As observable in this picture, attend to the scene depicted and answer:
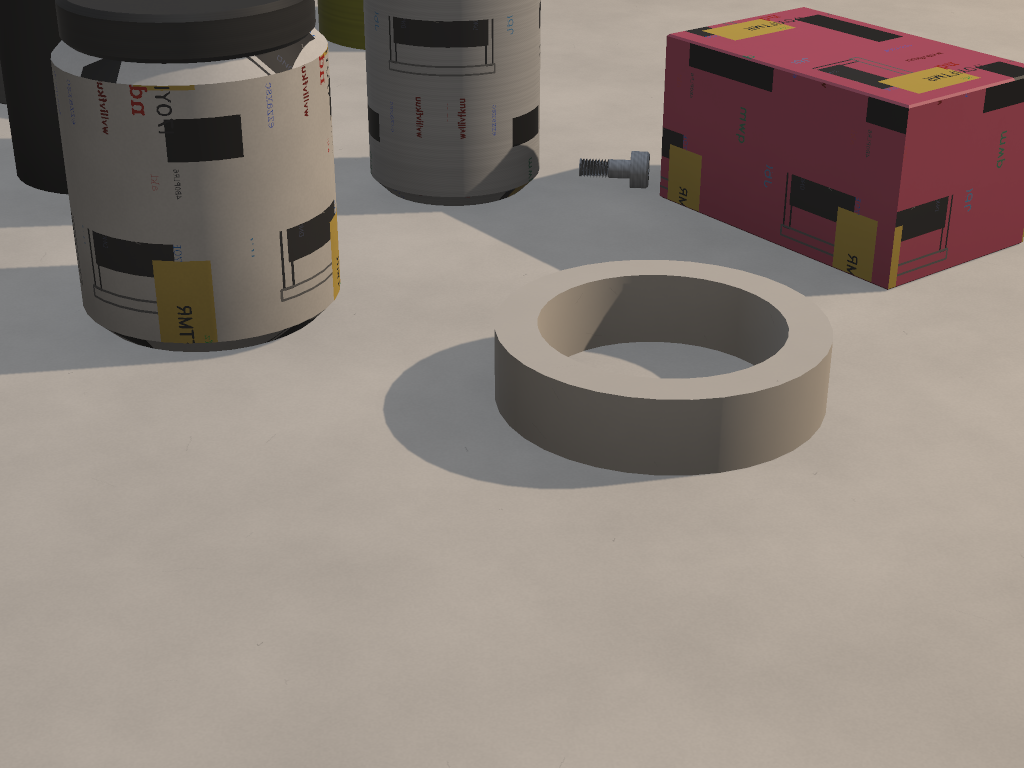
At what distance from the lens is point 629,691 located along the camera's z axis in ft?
1.175

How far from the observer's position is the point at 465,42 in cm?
60.6

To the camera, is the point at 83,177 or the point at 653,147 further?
the point at 653,147

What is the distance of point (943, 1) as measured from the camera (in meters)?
0.961

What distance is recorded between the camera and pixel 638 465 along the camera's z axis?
445 mm

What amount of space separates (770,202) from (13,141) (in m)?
0.316

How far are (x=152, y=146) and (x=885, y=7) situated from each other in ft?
1.947

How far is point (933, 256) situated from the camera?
0.572m

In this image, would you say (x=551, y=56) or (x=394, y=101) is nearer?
(x=394, y=101)

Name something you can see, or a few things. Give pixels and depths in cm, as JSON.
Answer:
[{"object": "jar", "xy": [198, 168], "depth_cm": 48.4}]

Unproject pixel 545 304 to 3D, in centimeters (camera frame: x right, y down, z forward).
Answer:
(1.0, -2.5, 49.3)

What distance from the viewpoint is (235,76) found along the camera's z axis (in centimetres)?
47.7

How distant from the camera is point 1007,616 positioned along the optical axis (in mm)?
384

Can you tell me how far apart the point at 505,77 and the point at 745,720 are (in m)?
0.336

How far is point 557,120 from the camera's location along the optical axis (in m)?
0.745

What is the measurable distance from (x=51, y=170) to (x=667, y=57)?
0.255 meters

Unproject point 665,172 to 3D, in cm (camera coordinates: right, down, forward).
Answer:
(6.2, -8.6, 64.3)

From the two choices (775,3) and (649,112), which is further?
(775,3)
